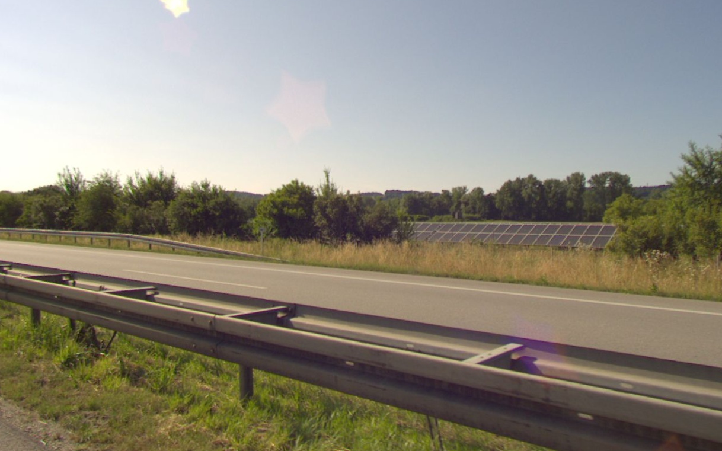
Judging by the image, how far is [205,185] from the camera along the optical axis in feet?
135

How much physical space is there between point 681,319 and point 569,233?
3514cm

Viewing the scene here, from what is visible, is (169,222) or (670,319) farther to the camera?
(169,222)

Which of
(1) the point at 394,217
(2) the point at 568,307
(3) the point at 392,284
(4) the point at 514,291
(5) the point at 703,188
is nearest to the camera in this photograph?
(2) the point at 568,307

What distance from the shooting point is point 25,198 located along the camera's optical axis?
6570 cm

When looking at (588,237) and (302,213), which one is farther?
(588,237)

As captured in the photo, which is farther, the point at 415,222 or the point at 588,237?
the point at 588,237

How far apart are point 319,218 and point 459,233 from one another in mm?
12107

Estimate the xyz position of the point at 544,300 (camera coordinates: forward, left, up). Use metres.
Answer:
(11.87, -3.60, -1.42)

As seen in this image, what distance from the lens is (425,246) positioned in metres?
27.0

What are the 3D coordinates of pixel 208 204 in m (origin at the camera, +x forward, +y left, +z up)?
(40.50, 10.54, 1.41)

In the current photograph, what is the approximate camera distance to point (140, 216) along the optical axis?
1776 inches

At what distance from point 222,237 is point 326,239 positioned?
7.68 m

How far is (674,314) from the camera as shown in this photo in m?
10.3

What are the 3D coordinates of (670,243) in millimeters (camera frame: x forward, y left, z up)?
(23261, -11894, -661)

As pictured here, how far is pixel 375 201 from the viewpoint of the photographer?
33.3 meters

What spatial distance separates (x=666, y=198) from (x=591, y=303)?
74297mm

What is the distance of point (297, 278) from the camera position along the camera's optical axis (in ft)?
51.6

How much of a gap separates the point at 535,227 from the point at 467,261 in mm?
24827

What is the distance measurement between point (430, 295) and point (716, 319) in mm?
5052

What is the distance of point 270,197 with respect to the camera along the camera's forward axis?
3613 cm

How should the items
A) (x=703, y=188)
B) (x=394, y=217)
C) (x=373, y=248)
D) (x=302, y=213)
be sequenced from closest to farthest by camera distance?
(x=373, y=248)
(x=394, y=217)
(x=302, y=213)
(x=703, y=188)

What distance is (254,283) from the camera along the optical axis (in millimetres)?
14086
